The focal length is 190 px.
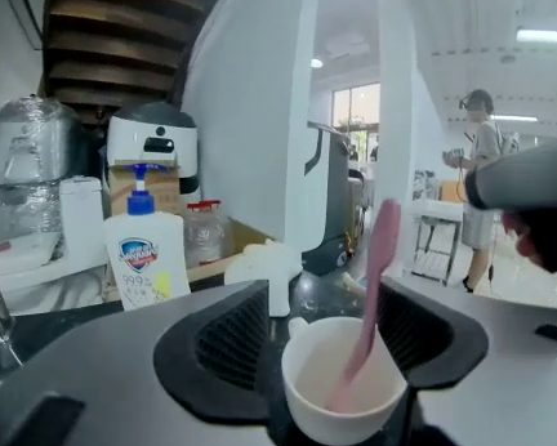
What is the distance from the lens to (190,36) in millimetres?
1120

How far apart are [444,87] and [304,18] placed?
3.74m

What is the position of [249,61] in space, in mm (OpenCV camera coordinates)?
(-189, -791, 791)

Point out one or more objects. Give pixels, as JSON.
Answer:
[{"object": "pink toothbrush", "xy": [370, 279]}, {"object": "cup", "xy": [342, 382]}]

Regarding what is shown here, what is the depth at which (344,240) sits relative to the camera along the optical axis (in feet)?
4.54

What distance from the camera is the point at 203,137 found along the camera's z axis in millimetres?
1309

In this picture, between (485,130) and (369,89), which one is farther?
(369,89)

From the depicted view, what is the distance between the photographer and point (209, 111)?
1.20m

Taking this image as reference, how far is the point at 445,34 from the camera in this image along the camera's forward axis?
105.9 centimetres

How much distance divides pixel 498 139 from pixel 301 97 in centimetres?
138.6

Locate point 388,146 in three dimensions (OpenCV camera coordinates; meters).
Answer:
(0.715, -0.501, 1.070)

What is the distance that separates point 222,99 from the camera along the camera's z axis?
103.4cm

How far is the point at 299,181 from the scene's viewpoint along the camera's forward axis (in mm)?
724

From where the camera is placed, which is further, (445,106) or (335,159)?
(445,106)

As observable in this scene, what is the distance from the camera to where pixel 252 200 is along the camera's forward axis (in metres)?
0.88

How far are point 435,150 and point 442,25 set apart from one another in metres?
4.13

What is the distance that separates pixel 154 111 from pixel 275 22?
757 mm

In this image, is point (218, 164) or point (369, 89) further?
point (369, 89)
